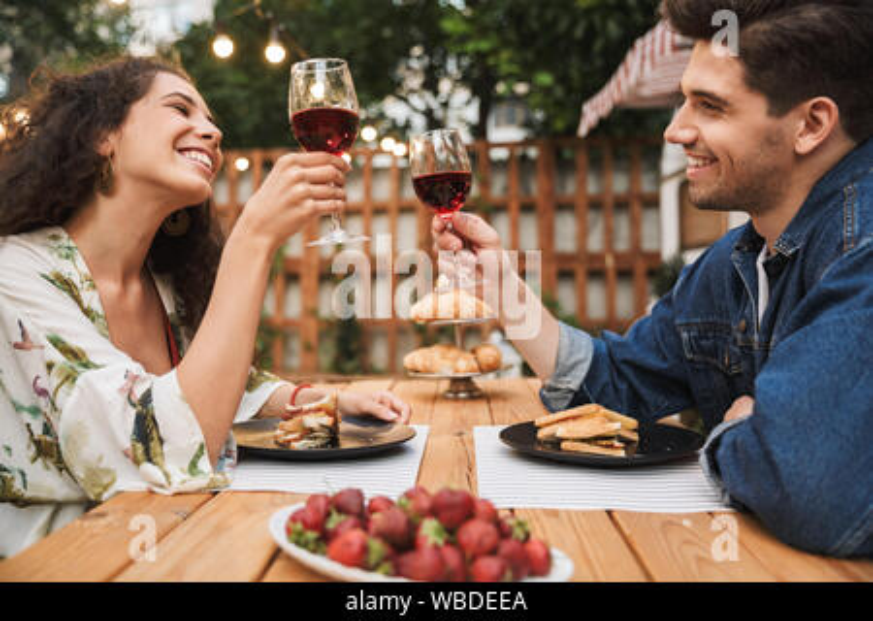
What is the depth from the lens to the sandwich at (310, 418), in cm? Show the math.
Edges: (274, 430), (339, 430)
Real span across the view ≈ 13.2 cm
Apparent span = 339 - 274 = 65 px
Focal length ≈ 670 px
Distance = focal length · real span / apparent span = 670 · 13.2 / 65 = 136.1 cm
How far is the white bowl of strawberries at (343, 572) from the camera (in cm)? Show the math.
Edges: (269, 527), (569, 580)
Real span across the view ≈ 31.1 cm
Apparent span = √((569 - 269)² + (580 - 527)²) = 305 px
Distance = focal length · real span / apparent span = 670 · 31.1 / 305 = 68.3 cm
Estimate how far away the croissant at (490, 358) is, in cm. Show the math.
Edges: (475, 358), (503, 358)
Real span across the view ≈ 9.8 cm
Apparent span = 503 - 475 = 28 px
Distance = focal length · real span / apparent span = 670 · 9.8 / 28 = 234.5 cm
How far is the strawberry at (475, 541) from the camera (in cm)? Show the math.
Edges: (456, 537), (500, 537)
Real span across the view ≈ 4.3 cm
Apparent span = 500 - 456 = 44 px
Distance = focal length · real span / apparent span = 670 · 4.3 / 44 = 65.5 cm
